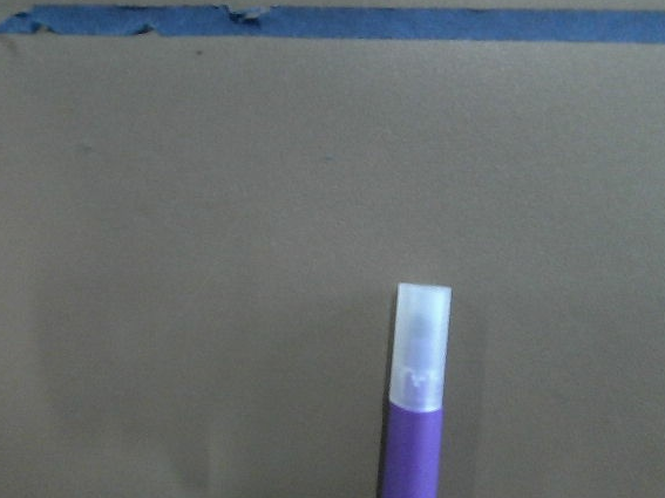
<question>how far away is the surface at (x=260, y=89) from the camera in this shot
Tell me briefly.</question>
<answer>Around 17.2 centimeters.</answer>
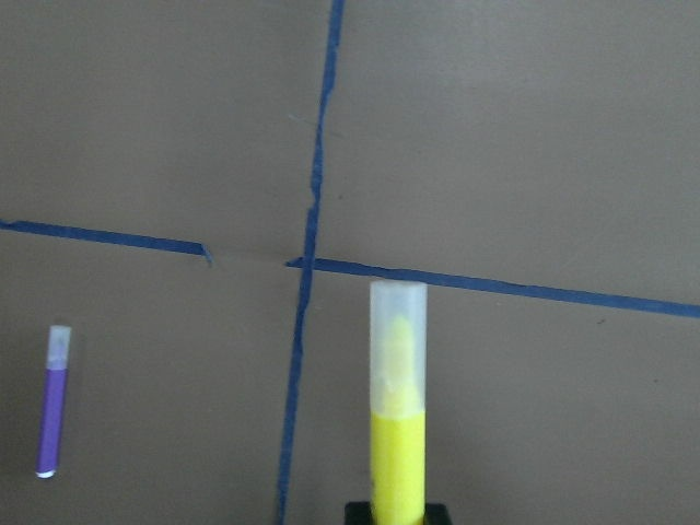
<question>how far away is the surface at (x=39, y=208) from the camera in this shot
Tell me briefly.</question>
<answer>Around 43.3 centimeters.</answer>
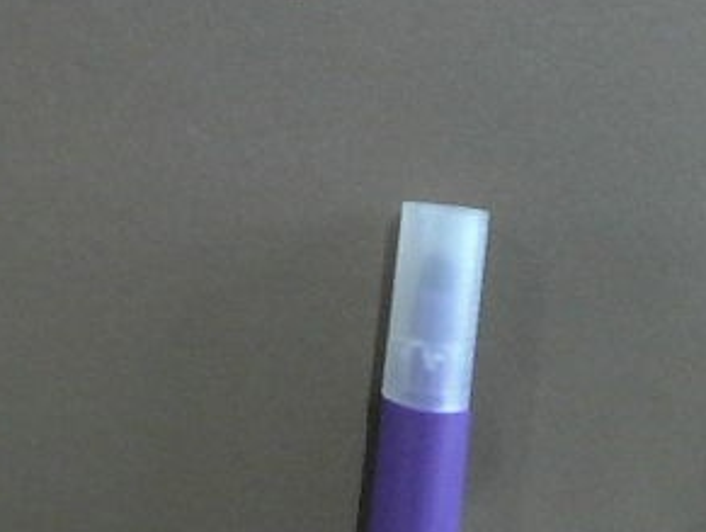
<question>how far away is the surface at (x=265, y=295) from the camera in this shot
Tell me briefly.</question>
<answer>Around 20.9 centimeters.</answer>
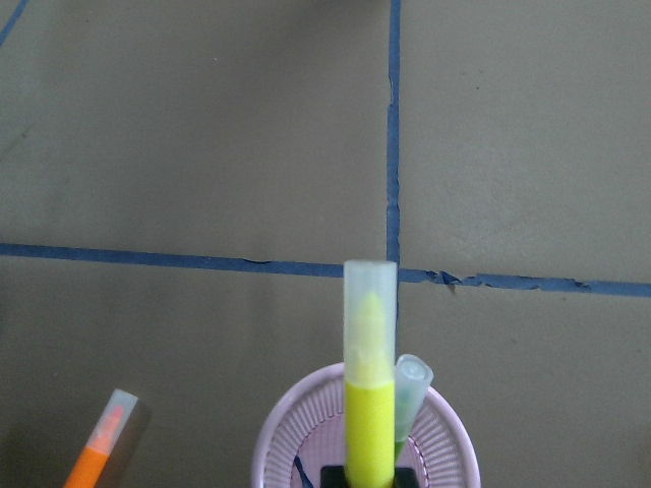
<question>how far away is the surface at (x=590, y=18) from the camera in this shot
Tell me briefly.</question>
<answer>Around 45.3 centimeters.</answer>
